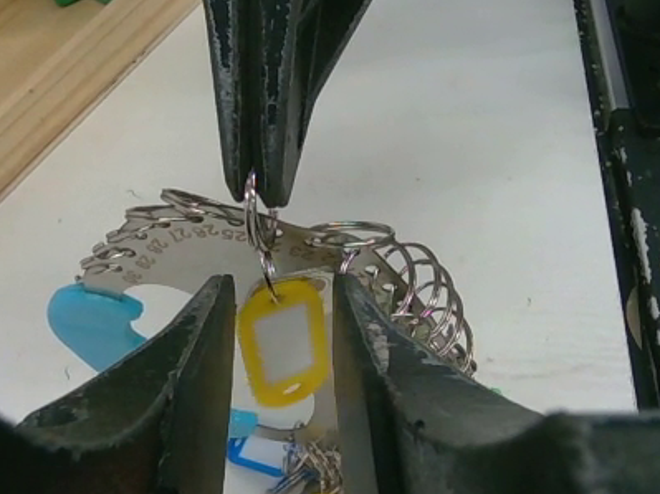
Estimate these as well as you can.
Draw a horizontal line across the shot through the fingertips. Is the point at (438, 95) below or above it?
Above

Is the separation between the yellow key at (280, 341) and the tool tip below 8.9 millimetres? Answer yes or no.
No

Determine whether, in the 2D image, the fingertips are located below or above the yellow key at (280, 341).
Above

